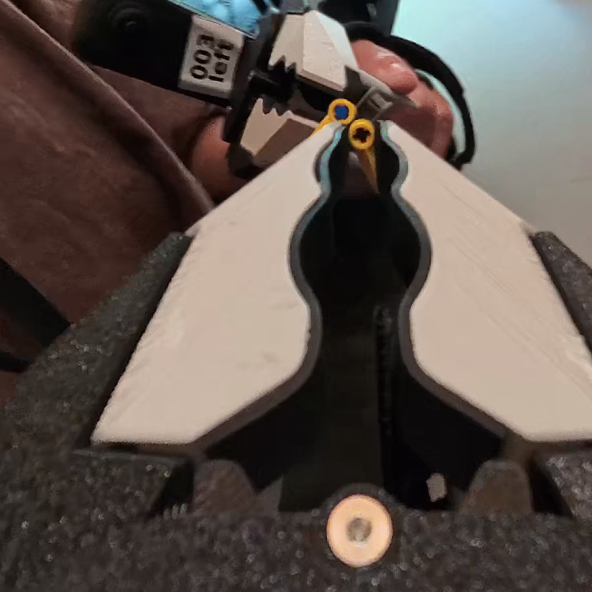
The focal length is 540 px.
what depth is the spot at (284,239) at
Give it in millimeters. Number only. 94
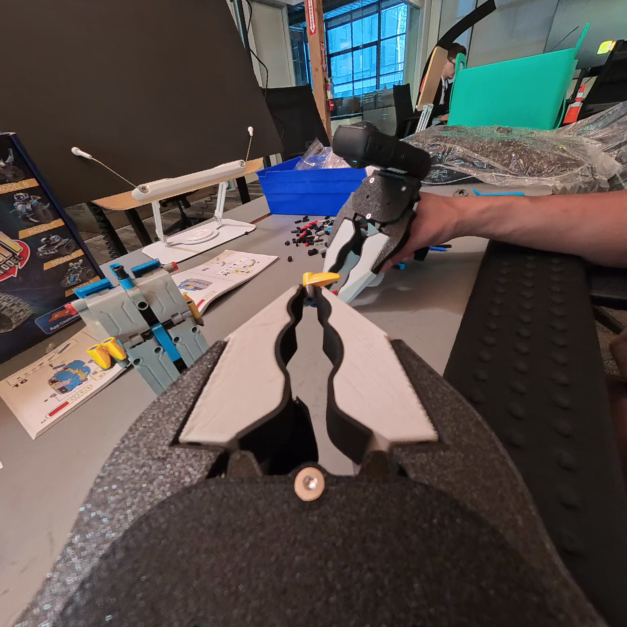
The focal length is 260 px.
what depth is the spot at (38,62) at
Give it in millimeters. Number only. 354
